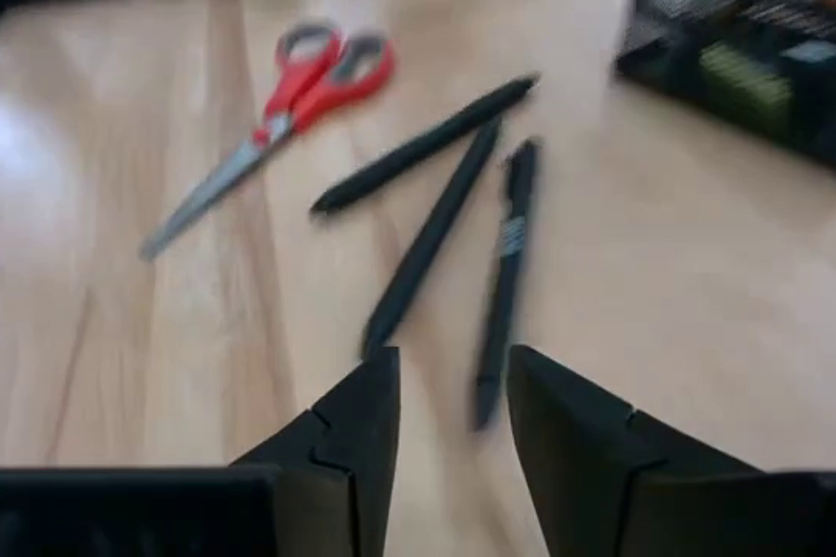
The black pen at column 491, row 355 has a depth from the camera of 0.15 m.
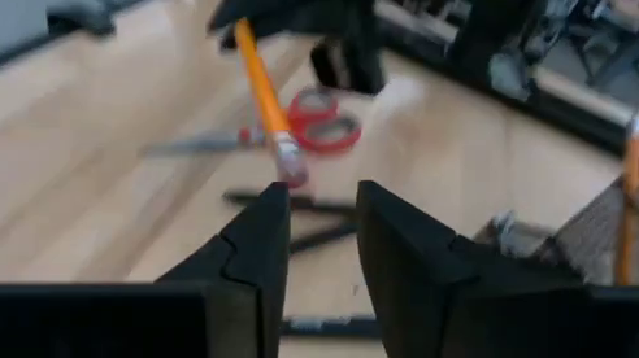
The orange pencil at column 637, row 130 has a depth from the camera of 0.26 m.
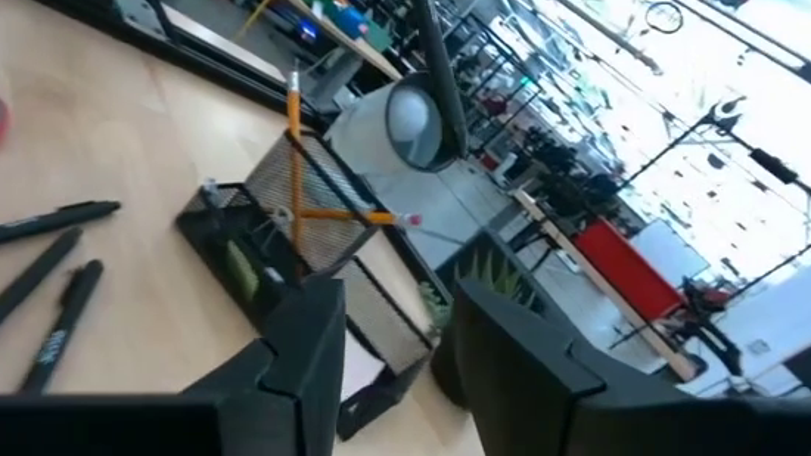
The slim black pen at column 74, row 300 has a depth from the camera of 0.25 m.
